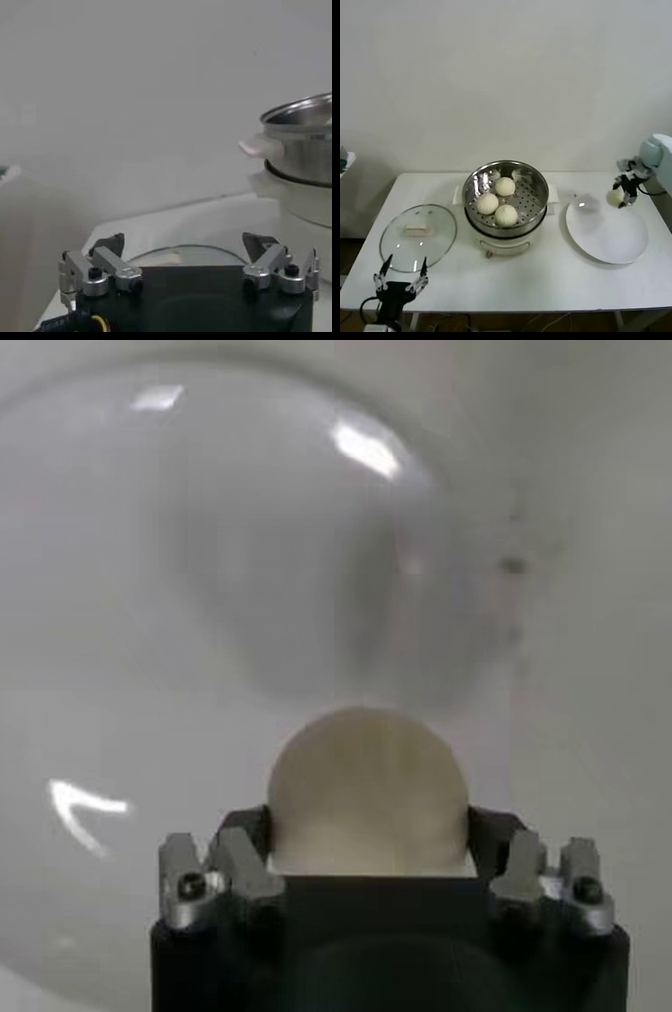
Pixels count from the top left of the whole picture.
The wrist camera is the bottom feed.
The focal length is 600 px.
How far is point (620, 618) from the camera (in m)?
0.338
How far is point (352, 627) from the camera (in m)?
0.313
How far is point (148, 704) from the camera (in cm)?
30.0
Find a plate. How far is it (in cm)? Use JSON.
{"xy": [24, 667], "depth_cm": 28.9}
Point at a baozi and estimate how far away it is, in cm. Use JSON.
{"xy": [365, 791], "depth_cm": 20.9}
